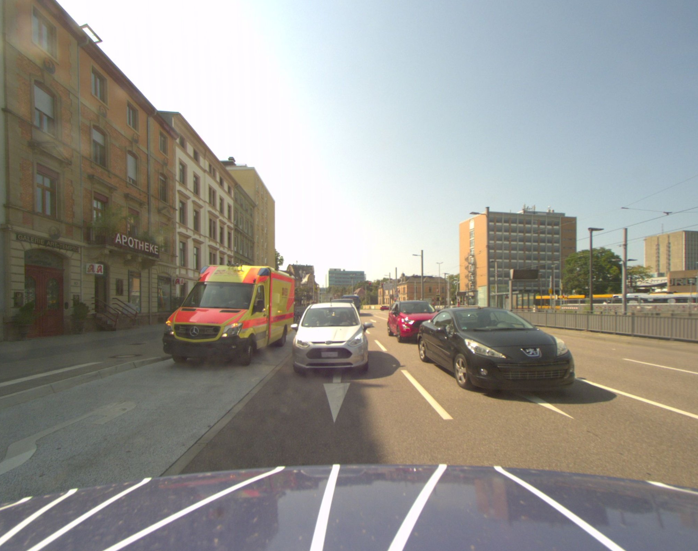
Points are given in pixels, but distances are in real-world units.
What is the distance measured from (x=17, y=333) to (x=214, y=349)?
38.7 ft

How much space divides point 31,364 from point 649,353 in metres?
18.3

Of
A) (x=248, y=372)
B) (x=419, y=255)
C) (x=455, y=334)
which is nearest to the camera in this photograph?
(x=455, y=334)

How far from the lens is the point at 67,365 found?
24.7 ft

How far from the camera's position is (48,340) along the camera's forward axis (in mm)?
13141

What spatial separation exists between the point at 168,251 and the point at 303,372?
2220 centimetres

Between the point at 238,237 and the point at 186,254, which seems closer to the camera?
the point at 186,254

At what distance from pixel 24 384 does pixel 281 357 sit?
5.78m

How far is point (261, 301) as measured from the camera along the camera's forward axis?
8980 mm

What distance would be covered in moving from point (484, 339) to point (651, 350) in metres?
9.52

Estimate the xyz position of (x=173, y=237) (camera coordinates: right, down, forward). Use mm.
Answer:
(-13899, -2944, 24597)

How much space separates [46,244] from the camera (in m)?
13.6

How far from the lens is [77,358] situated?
29.0 ft

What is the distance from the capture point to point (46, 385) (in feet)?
17.1

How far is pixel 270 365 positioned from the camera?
27.9 feet

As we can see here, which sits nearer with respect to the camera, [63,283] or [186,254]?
[63,283]

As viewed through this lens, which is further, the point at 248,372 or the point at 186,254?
the point at 186,254

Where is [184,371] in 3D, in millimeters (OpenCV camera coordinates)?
(-4001, 2327, 7241)

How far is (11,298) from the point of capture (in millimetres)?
11957

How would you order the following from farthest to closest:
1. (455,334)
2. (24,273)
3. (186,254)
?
(186,254) > (24,273) > (455,334)

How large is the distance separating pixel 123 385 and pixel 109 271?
15231mm

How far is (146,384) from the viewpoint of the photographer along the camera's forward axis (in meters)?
5.96

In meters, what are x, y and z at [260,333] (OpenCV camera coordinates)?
(-2.48, 1.63, 8.54)
